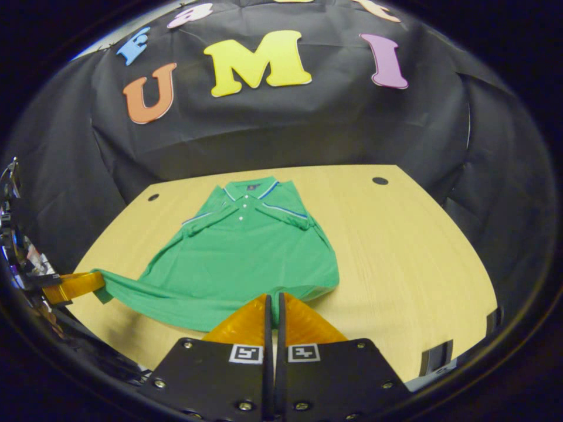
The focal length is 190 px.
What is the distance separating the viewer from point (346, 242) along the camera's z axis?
364 millimetres

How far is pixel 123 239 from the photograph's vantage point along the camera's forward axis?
16.97 inches

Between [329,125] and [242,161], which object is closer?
[329,125]

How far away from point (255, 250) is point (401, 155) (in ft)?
2.268

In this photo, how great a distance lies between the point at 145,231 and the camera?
458mm

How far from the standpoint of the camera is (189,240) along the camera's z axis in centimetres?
41.1

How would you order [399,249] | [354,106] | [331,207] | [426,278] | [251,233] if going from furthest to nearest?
1. [354,106]
2. [331,207]
3. [251,233]
4. [399,249]
5. [426,278]

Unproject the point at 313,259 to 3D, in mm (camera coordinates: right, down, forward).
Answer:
(61, 104, 337)

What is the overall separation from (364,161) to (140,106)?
39.59 inches

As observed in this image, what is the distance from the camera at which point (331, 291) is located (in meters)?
0.277

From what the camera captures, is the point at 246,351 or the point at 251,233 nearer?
the point at 246,351

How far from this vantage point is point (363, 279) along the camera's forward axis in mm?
286

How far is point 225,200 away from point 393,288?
497 mm

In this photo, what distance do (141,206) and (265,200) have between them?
518 mm

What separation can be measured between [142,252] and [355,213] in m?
0.564

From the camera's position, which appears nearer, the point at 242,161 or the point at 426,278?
the point at 426,278

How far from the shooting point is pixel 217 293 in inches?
11.37

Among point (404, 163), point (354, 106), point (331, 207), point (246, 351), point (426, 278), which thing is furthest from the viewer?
point (404, 163)

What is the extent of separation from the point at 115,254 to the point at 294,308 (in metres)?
0.563

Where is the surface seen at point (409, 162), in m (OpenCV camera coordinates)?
(0.539, -0.234, 0.633)

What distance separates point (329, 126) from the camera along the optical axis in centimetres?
59.4

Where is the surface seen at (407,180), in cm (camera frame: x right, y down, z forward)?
(45.1, -12.8, 55.4)

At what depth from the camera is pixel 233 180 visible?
67.3 cm
